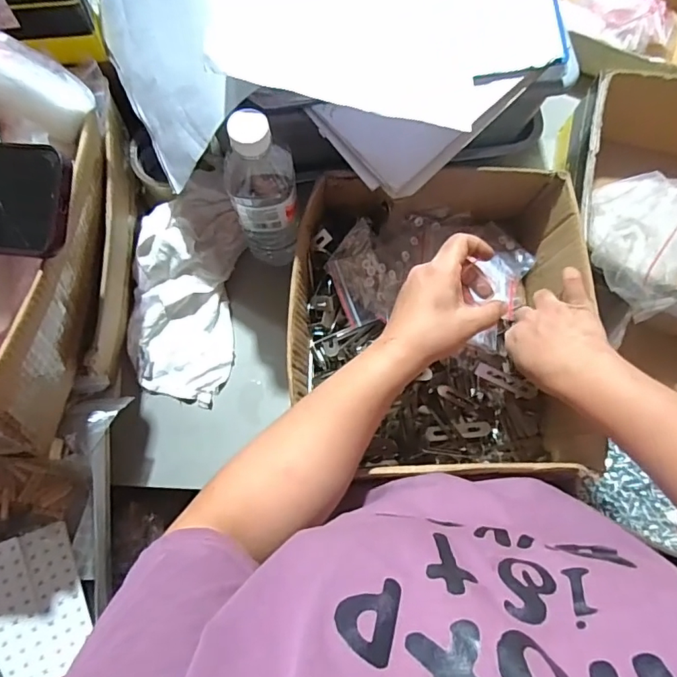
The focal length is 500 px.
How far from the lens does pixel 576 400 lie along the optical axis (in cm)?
39.8

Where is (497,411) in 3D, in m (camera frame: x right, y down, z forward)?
(0.172, 0.079, 0.535)

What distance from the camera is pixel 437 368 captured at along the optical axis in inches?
20.85

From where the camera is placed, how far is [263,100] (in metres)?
0.439

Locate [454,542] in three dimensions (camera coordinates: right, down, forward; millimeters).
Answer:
(65, 114, 277)

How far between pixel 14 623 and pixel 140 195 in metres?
0.455

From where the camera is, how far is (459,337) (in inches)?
15.76

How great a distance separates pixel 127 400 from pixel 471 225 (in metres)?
0.411

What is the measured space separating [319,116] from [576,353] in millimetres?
306

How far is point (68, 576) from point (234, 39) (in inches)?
19.24

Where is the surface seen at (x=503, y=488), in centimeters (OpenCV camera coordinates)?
(13.7, 12.4, 41.0)

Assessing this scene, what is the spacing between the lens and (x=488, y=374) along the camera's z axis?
1.728 ft

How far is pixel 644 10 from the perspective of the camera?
61.8cm

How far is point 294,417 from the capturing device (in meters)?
0.393

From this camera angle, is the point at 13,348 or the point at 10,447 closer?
the point at 13,348

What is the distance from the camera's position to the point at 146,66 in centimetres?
47.3

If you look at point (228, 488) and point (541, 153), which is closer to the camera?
point (228, 488)

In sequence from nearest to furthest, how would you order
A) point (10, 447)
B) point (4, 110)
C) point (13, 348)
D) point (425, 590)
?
point (425, 590) → point (13, 348) → point (10, 447) → point (4, 110)

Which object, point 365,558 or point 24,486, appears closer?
point 365,558

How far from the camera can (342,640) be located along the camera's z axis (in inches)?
8.62

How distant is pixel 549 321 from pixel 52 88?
47.8 cm

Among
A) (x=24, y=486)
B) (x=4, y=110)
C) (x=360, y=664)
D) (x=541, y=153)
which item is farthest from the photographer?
(x=541, y=153)

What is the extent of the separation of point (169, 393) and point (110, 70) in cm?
34.3
